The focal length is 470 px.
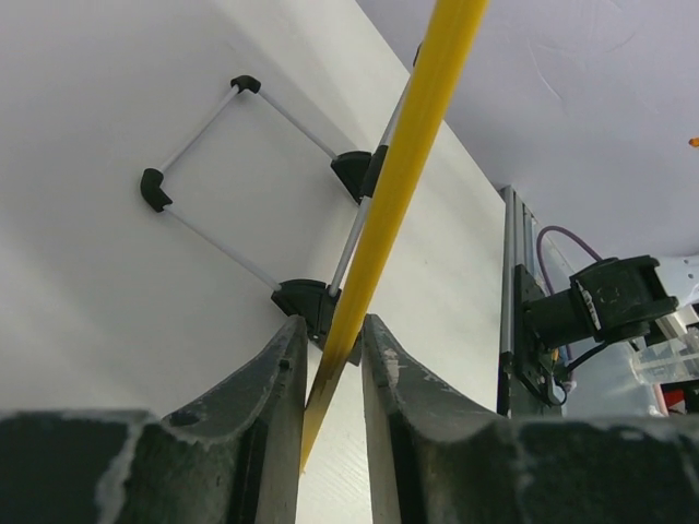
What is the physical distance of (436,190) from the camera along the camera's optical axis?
0.57 meters

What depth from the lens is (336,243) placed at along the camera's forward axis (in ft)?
1.24

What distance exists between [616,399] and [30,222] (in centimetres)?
83.6

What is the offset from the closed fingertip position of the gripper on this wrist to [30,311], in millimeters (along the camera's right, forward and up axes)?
(-130, 46, -2)

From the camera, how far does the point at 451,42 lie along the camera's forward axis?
63 mm

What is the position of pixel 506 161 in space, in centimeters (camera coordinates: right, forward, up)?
(26.5, 80.2, 17.1)

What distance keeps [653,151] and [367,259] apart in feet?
2.67

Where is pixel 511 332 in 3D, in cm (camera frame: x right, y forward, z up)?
(18.7, 54.7, -8.1)

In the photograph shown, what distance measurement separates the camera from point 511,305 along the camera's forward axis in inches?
22.91

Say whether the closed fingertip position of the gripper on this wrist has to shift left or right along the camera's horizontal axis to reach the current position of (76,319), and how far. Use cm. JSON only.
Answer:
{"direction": "left", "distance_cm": 11.7}

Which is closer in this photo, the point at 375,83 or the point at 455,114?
the point at 375,83

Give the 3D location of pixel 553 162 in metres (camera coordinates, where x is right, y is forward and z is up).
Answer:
(0.336, 0.784, 0.165)

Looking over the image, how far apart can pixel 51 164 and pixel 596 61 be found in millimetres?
714

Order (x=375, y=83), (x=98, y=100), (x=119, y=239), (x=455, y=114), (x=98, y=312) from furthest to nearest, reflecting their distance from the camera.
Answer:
(x=455, y=114)
(x=375, y=83)
(x=98, y=100)
(x=119, y=239)
(x=98, y=312)

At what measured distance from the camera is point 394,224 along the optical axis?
0.281ft

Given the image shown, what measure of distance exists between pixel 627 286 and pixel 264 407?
53.3 centimetres

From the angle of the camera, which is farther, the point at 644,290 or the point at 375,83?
the point at 375,83

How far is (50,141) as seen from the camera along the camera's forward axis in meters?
0.23

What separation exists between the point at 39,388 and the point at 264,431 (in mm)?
168

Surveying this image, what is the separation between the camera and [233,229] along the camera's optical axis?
30.2 centimetres

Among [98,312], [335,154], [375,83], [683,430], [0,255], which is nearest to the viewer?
[683,430]

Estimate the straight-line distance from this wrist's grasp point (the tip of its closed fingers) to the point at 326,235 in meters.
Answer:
0.23

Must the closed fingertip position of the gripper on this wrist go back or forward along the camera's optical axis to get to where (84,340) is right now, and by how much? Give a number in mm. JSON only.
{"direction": "forward", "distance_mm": 58}

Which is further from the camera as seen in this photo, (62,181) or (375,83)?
(375,83)

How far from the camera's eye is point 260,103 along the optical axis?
382 mm

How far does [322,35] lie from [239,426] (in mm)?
529

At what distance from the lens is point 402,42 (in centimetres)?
72.2
